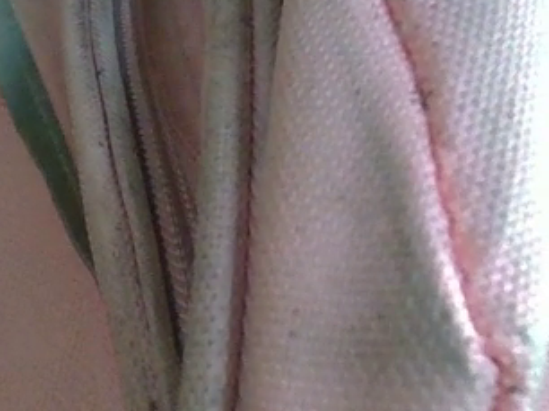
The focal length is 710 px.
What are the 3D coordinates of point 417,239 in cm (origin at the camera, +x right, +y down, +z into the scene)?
(1.1, 0.3, 5.9)

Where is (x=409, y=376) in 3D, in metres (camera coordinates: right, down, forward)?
(0.010, 0.013, 0.055)

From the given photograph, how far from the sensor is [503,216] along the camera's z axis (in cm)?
6.0

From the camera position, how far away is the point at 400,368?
0.056m

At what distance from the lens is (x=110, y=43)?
97 millimetres

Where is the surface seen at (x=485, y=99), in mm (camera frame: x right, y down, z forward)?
(18, -9, 63)

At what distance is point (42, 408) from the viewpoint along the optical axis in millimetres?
149

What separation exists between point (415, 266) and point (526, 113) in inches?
0.65

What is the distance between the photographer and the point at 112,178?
8.5 cm

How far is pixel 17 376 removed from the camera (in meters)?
0.155

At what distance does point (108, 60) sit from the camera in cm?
9.6

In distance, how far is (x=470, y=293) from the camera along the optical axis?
2.30 inches

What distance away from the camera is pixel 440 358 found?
0.055 metres
